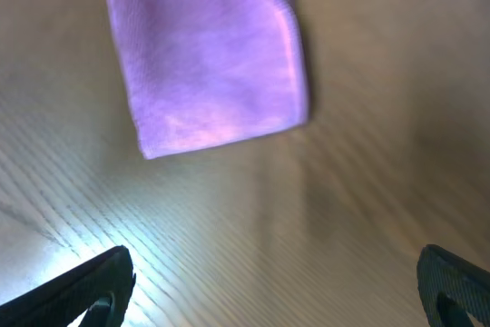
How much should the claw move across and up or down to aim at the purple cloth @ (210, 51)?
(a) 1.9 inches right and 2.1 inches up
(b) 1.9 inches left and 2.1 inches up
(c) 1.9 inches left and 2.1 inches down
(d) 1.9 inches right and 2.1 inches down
(b) 1.9 inches left and 2.1 inches up
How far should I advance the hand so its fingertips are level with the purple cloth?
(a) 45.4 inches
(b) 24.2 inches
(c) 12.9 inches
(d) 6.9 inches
(d) 6.9 inches
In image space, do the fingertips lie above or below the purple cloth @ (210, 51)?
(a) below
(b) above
(a) below
